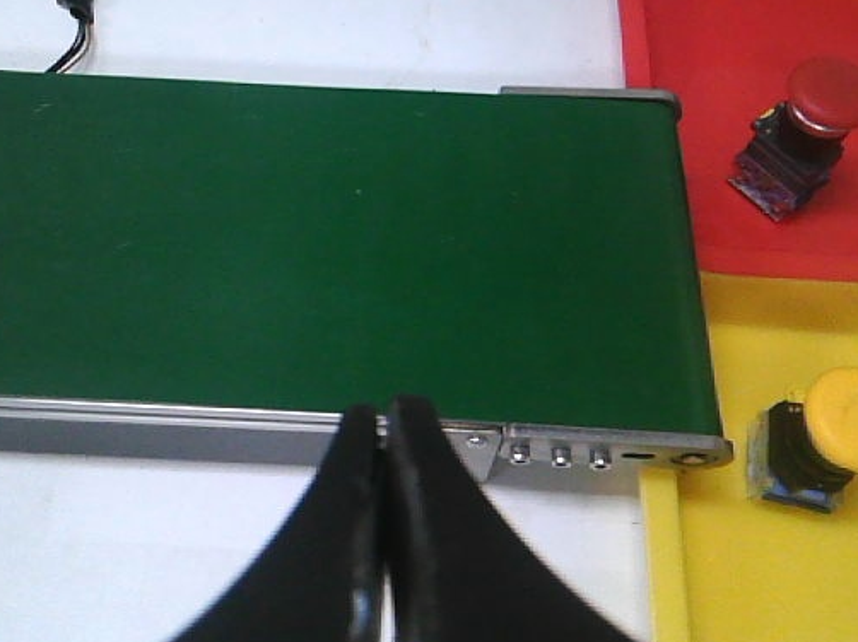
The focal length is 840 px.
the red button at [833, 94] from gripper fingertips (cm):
32.1
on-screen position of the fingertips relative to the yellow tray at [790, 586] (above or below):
above
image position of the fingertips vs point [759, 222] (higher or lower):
lower
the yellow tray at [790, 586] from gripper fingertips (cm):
28.7
